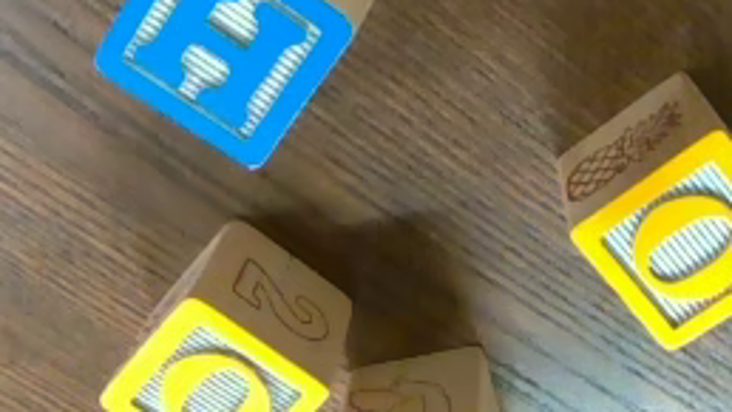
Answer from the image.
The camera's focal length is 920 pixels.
<question>Estimate depth: pixel (466, 302).
1: 117 mm
2: 190 mm</question>
<answer>2</answer>
<question>Estimate the real-world distance between pixel (523, 120) and pixel (234, 41).
1: 14 mm
2: 59 mm
3: 28 mm
4: 122 mm</question>
<answer>2</answer>
<question>depth of pixel (523, 120)
1: 172 mm
2: 85 mm</question>
<answer>1</answer>
<question>How far is pixel (234, 41) from me, looking through this camera?
1: 141 mm
2: 65 mm
3: 308 mm</question>
<answer>1</answer>
<question>Which one is closer to the lens, pixel (86, 311) or pixel (628, 188), in this image?
1: pixel (86, 311)
2: pixel (628, 188)</question>
<answer>2</answer>
<question>depth of pixel (617, 63)
1: 164 mm
2: 102 mm</question>
<answer>1</answer>
<question>Need depth of pixel (543, 294) from the camera.
1: 395 mm
2: 187 mm</question>
<answer>2</answer>
